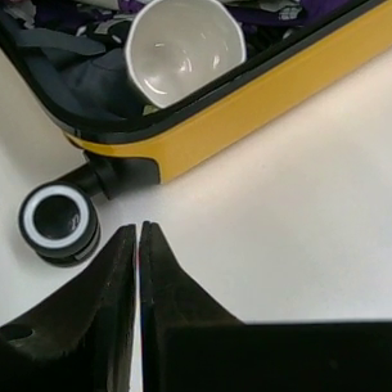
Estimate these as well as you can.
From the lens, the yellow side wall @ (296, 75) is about 37 cm away.
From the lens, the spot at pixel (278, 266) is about 38 cm away.
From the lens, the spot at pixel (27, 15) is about 47 cm away.
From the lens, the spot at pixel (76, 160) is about 42 cm away.
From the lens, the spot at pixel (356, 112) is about 44 cm away.
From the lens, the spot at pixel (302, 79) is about 38 cm away.
